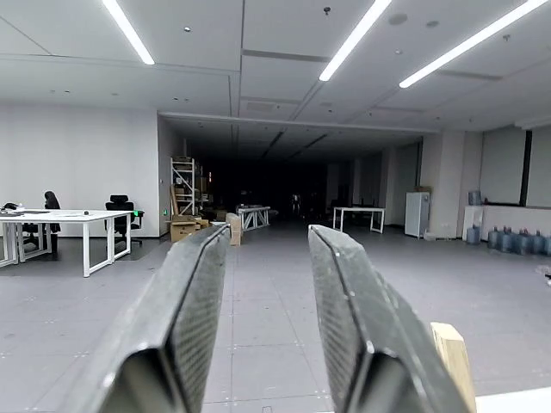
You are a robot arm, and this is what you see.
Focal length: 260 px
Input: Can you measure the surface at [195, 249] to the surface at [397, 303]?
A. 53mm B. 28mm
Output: A
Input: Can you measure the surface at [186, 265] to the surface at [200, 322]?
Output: 15mm
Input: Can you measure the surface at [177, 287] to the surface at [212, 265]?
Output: 15mm
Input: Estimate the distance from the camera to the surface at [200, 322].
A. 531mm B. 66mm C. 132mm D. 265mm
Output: B
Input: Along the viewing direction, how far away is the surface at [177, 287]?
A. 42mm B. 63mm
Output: B
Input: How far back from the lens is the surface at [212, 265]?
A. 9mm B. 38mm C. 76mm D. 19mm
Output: C
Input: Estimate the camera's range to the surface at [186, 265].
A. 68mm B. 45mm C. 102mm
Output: A
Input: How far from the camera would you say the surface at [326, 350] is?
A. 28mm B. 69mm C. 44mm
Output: B
